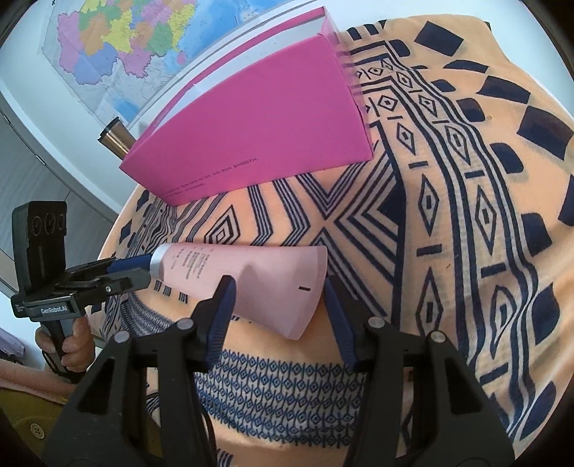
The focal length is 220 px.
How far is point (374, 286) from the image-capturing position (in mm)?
110

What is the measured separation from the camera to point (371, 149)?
0.506 ft

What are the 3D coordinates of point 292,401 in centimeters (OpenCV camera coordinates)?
(0.7, 9.4, 9.4)

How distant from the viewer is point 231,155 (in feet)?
0.609

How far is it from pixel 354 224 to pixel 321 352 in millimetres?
81

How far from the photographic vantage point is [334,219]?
0.487 feet

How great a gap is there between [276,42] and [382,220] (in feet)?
1.031

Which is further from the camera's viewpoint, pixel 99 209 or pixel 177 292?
pixel 99 209

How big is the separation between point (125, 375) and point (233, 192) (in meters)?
0.207

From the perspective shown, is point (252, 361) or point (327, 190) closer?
point (252, 361)

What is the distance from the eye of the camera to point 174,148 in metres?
0.187

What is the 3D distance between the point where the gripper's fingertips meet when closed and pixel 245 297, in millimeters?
22

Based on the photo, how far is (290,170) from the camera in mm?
190

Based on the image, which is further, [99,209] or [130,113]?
[99,209]

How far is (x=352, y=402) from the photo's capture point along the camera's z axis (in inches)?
3.08

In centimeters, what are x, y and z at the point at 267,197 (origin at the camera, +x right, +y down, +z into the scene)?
(-1.1, -2.7, 19.8)

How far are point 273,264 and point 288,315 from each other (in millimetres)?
32

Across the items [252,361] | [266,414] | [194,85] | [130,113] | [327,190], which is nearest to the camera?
[266,414]

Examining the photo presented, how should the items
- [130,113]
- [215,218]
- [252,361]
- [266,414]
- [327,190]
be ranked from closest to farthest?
[266,414], [252,361], [327,190], [215,218], [130,113]

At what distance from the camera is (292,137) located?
157 millimetres

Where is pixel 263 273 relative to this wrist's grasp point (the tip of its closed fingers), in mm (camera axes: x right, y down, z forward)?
(-10, -10, 2)

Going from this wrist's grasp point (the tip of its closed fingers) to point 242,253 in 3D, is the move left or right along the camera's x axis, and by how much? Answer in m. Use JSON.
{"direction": "left", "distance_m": 0.026}

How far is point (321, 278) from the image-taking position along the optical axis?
0.394 feet

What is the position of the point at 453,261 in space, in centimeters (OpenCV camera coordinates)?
(9.3, 1.8, 9.0)

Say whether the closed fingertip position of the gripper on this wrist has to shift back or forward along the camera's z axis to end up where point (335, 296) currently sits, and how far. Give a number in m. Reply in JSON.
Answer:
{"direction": "back", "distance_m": 0.035}

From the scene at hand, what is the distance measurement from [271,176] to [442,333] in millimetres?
182

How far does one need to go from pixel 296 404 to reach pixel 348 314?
64 mm
